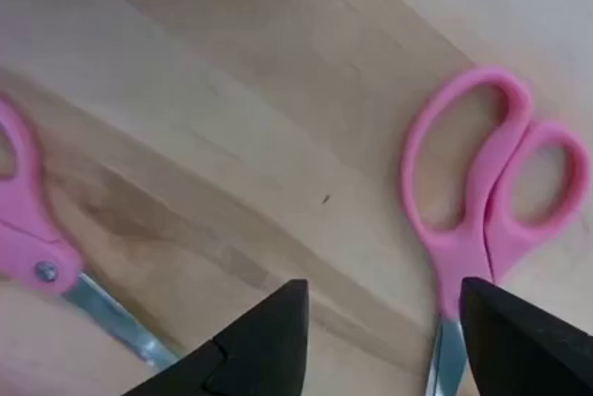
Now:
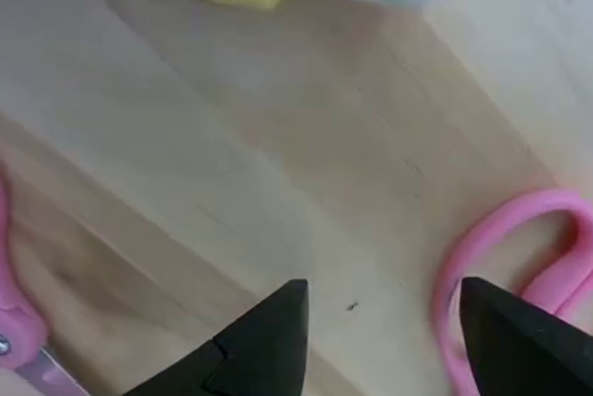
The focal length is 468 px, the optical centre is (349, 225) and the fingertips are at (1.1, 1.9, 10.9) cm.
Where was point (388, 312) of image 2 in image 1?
[359, 200]
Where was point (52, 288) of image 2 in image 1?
[82, 221]
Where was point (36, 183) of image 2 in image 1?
[61, 135]
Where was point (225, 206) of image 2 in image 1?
[213, 131]
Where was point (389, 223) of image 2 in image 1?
[346, 121]
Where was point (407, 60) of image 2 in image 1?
out of view
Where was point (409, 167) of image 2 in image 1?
[353, 70]
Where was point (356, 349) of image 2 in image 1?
[338, 239]
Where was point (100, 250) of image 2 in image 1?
[119, 185]
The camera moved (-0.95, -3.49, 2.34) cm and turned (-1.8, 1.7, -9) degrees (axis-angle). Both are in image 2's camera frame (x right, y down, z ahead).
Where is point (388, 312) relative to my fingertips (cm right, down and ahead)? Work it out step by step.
In image 1: (359, 200)
Lens distortion: small
Corrected for the turn = (359, 200) rotated by (1.8, -1.7, 9) degrees = (350, 186)
Parallax in y = 186 − 312 = -126 px
Pixels from centre = 186 − 225 = -39 px
Depth = (focal length × move down − pixels from centre × move ahead) ÷ parallax = (468 × (-3.49) − (-39) × 2.34) ÷ (-126) = (-1633.32 − (-91.26)) ÷ (-126) = -1542.06 ÷ (-126) = 12.2 cm
Right of the camera = (x − centre x) × depth ÷ focal length = (388 − 349) × 12.2 ÷ 468 = 1.0 cm
Down from the camera = (y − centre y) × depth ÷ focal length = (312 − 225) × 12.2 ÷ 468 = 2.3 cm
Offset = (right, down, depth) − fingertips = (1.0, 2.3, 12.2) − (1.1, 1.9, 10.9) = (-0.1, 0.4, 1.3) cm
If I closed now, would that point be between the fingertips? maybe
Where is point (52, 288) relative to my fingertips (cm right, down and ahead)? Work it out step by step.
In image 1: (82, 221)
Lens distortion: small
Corrected for the turn = (82, 221) rotated by (1.8, -1.7, 9) degrees = (68, 162)
Parallax in y = 162 − 288 = -126 px
Pixels from centre = 162 − 225 = -63 px
Depth = (focal length × move down − pixels from centre × move ahead) ÷ parallax = (468 × (-3.49) − (-63) × 2.34) ÷ (-126) = (-1633.32 − (-147.42)) ÷ (-126) = -1485.9 ÷ (-126) = 11.8 cm
Right of the camera = (x − centre x) × depth ÷ focal length = (52 − 349) × 11.8 ÷ 468 = -7.5 cm
Down from the camera = (y − centre y) × depth ÷ focal length = (288 − 225) × 11.8 ÷ 468 = 1.6 cm
Offset = (right, down, depth) − fingertips = (-7.5, 1.6, 11.8) − (1.1, 1.9, 10.9) = (-8.6, -0.3, 0.9) cm
If I closed now, would that point be between the fingertips? no
